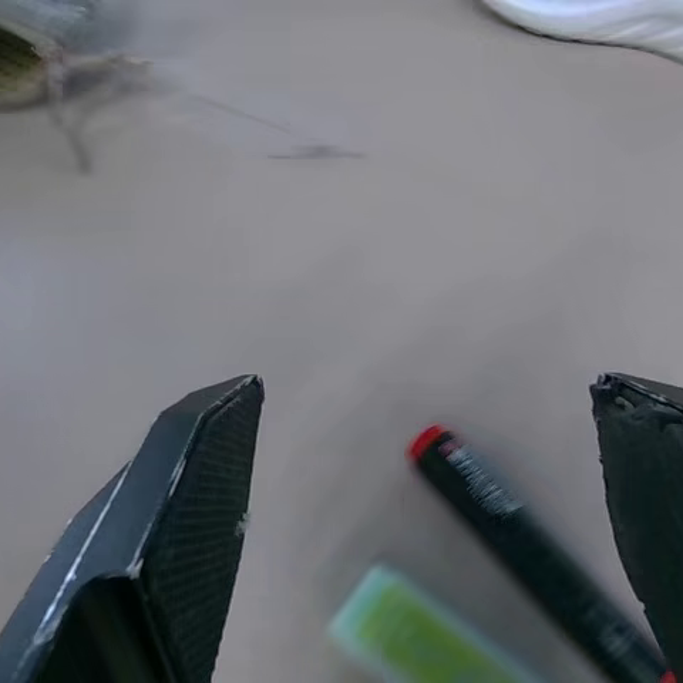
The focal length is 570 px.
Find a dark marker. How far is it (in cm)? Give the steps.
Pixel: (512, 515)
Opposite edges: (518, 580), (558, 544)
Apparent span = sqrt((558 - 518)**2 + (580 - 544)**2) = 54 px
True span ~ 1.5 cm
Depth = focal length * true span / apparent span = 570 * 1.5 / 54 = 15.8 cm
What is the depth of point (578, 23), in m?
0.317
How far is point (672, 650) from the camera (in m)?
0.072
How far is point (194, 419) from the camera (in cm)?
7.5
